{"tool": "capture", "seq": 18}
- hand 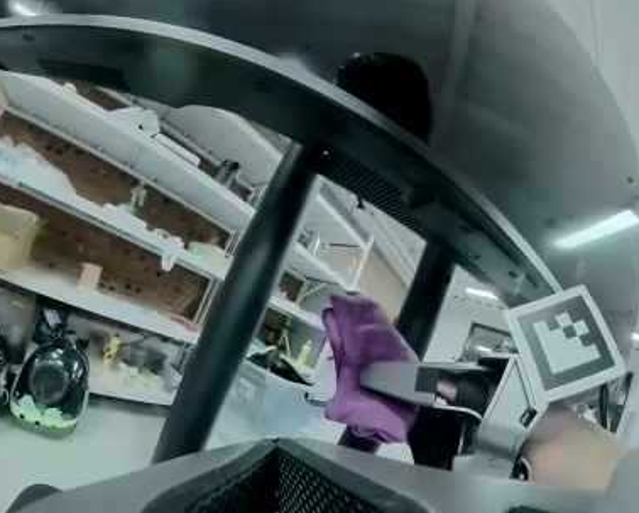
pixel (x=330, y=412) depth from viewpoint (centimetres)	19.9
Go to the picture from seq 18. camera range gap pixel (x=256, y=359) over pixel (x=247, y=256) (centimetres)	89.2
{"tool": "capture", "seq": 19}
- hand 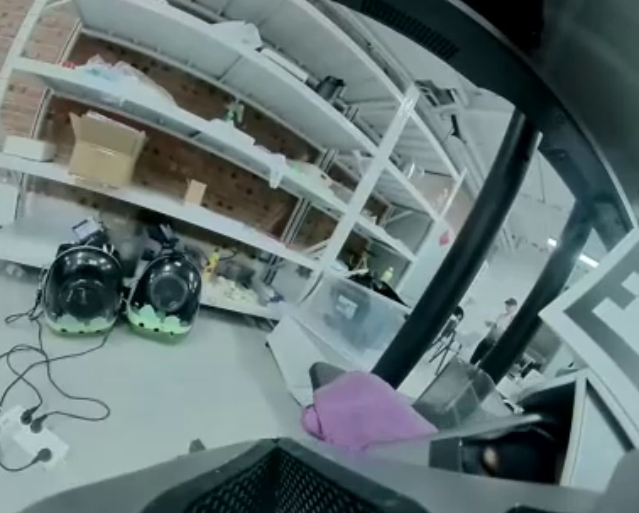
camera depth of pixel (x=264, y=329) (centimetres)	178.4
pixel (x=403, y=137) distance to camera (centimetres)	221.1
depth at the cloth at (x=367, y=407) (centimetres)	14.8
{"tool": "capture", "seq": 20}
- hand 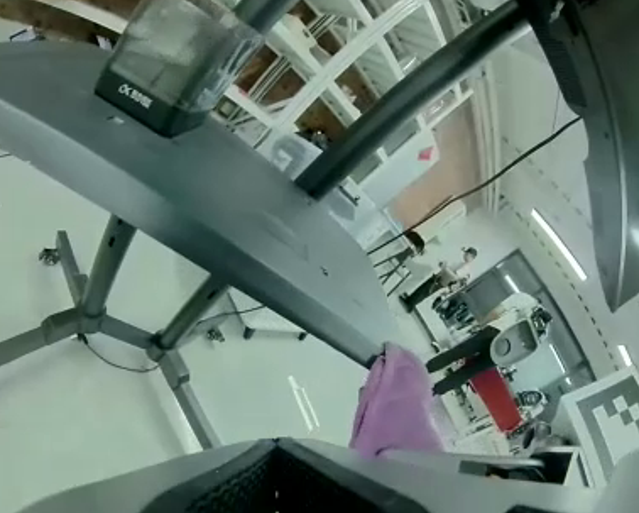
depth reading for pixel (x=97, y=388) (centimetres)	40.5
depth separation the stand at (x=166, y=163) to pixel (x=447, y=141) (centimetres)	323.0
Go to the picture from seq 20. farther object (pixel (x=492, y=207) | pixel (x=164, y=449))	pixel (x=492, y=207)
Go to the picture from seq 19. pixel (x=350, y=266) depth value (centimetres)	282.1
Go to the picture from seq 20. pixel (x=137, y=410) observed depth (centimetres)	44.8
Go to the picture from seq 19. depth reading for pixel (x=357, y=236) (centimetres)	276.3
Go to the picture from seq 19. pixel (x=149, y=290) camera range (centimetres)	95.1
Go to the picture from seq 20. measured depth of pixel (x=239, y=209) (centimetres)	16.7
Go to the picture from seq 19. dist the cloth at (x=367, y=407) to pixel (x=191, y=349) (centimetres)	122.4
